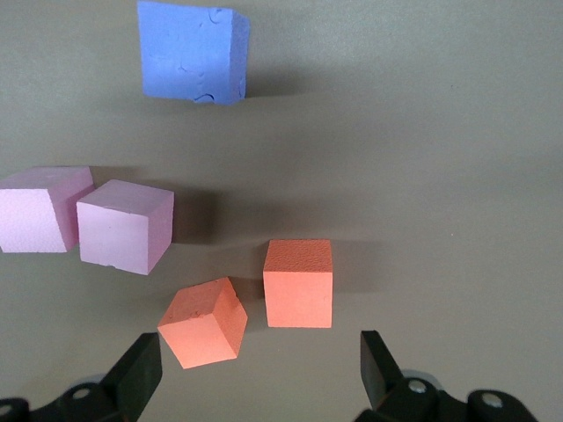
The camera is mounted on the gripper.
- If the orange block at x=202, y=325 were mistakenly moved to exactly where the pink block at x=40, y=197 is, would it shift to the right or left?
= left
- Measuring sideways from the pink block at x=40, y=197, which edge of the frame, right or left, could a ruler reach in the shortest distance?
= left
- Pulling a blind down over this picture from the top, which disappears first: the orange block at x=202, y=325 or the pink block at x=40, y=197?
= the pink block
